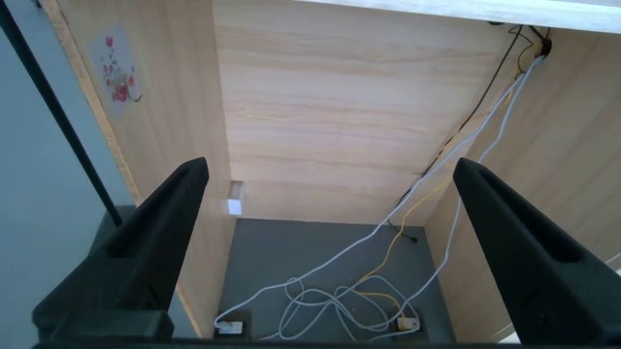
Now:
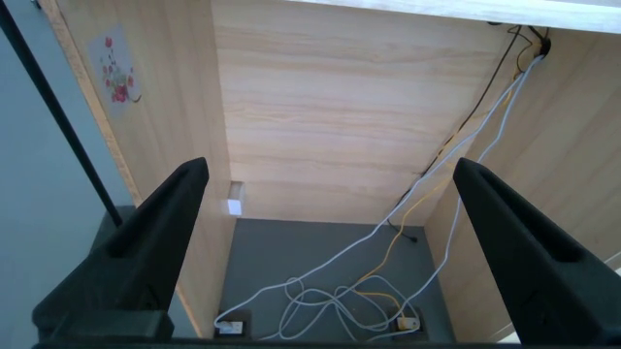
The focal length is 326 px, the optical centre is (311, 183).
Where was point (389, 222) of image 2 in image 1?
[389, 222]
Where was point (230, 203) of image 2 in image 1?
[230, 202]
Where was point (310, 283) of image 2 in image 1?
[310, 283]
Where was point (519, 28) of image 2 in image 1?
[520, 28]
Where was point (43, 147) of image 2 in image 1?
[43, 147]
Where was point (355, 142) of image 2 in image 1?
[356, 142]
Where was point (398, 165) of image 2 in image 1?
[398, 165]
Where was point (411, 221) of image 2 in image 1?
[412, 221]
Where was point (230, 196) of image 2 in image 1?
[230, 196]
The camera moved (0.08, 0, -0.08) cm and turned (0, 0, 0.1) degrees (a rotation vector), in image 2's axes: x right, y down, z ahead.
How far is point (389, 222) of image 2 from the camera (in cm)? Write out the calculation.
In image 1: (389, 222)
Lens distortion: small
With the camera's turn undone = (389, 222) rotated by (0, 0, -0.1) degrees = (389, 222)
Parallax in x = 389 - 389 = 0 px, too small to triangulate
Depth by eye ≈ 126.0 cm
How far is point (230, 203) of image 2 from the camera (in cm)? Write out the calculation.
In image 1: (230, 202)
Lens distortion: small
With the camera's turn undone = (230, 202) rotated by (0, 0, -0.1) degrees = (230, 202)
Parallax in y = 202 - 203 = -1 px, too small to triangulate
Depth by eye ≈ 102.9 cm
